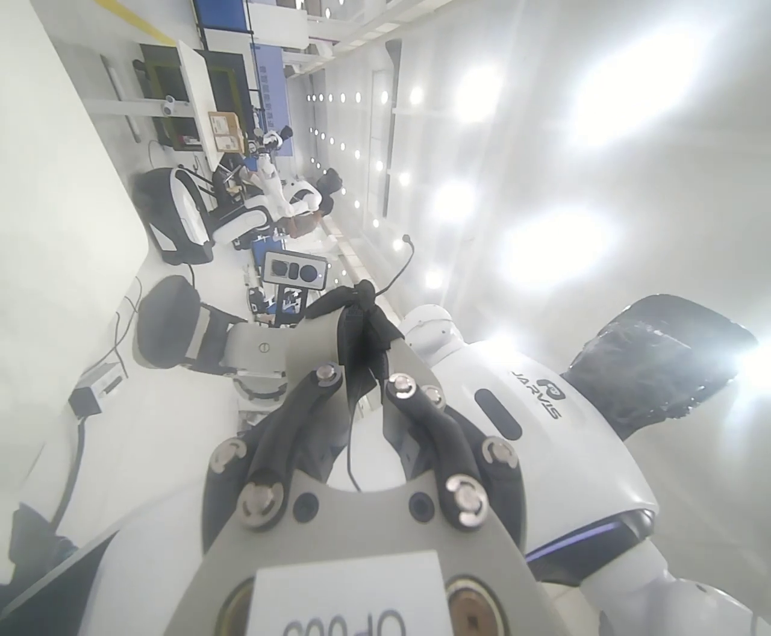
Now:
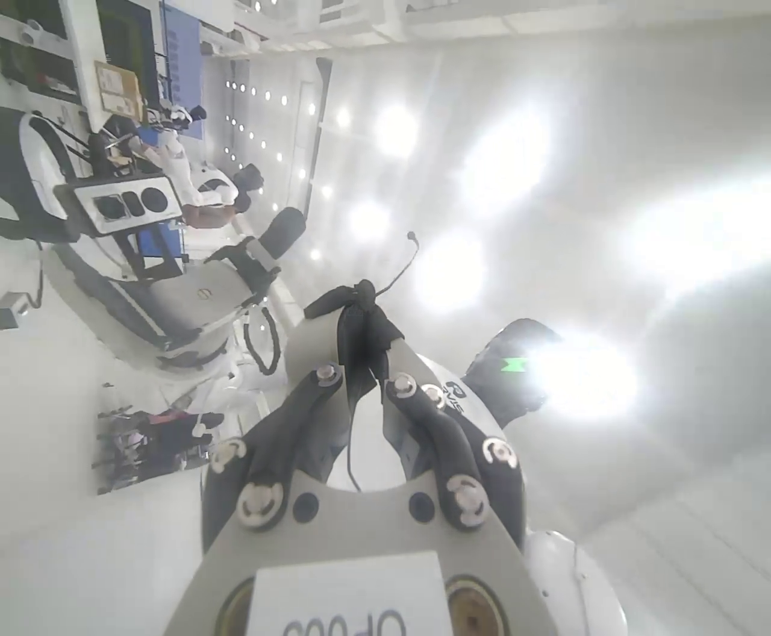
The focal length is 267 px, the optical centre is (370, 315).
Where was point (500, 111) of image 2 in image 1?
[618, 25]
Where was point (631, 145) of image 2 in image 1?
out of view
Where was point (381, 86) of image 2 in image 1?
[455, 48]
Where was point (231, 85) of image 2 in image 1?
[311, 98]
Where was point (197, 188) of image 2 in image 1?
[289, 201]
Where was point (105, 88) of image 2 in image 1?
[217, 132]
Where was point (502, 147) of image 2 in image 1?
[623, 72]
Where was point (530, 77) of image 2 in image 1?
out of view
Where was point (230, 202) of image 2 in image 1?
[315, 208]
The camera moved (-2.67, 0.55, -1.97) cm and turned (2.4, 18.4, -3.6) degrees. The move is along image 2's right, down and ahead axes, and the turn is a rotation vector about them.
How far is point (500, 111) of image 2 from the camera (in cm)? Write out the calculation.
Match in image 1: (618, 25)
Lens distortion: small
With the camera's turn undone = (618, 25) rotated by (-2.4, -18.4, 3.6) degrees = (498, 111)
Shift in x = 498 - 500 = -2 px, too small to triangulate
Depth ~ 362.7 cm
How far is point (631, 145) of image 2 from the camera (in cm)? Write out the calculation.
Match in image 1: out of view, so can't triangulate
Depth ~ 288.7 cm
